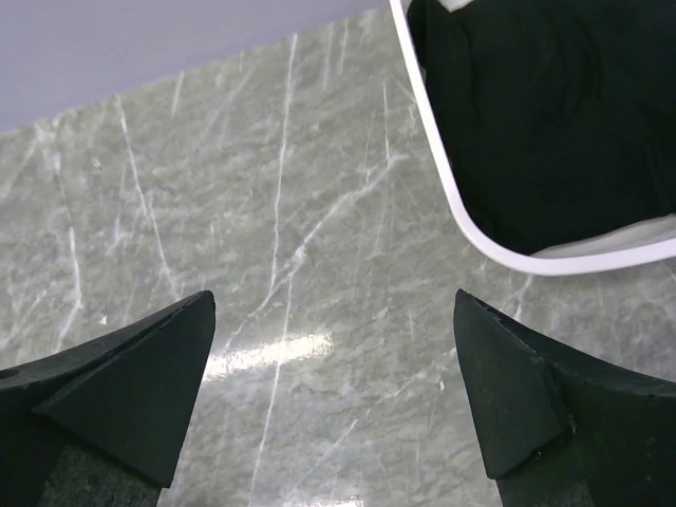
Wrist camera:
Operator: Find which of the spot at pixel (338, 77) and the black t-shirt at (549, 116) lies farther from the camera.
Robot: the spot at pixel (338, 77)
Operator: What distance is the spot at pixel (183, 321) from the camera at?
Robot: 123 millimetres
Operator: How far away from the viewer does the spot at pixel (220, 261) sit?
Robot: 443 millimetres
